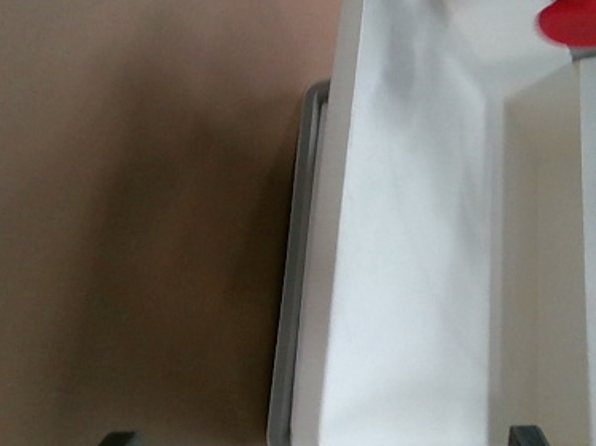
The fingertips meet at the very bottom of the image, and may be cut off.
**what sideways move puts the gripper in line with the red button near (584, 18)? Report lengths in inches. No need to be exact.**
right by 4 inches

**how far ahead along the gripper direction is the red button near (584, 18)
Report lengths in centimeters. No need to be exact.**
13 centimeters

